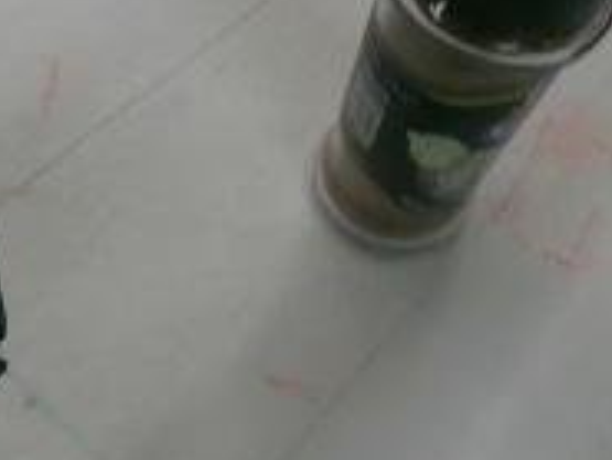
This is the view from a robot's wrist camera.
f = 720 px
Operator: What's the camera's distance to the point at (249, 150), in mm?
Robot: 192 mm.
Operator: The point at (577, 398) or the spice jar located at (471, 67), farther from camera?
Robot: The point at (577, 398).
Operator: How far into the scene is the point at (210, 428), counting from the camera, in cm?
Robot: 15.8 cm.
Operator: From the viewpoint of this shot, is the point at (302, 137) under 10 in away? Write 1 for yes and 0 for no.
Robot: 1
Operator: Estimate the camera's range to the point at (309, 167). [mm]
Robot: 192 mm.
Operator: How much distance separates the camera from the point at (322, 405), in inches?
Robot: 6.4 in.
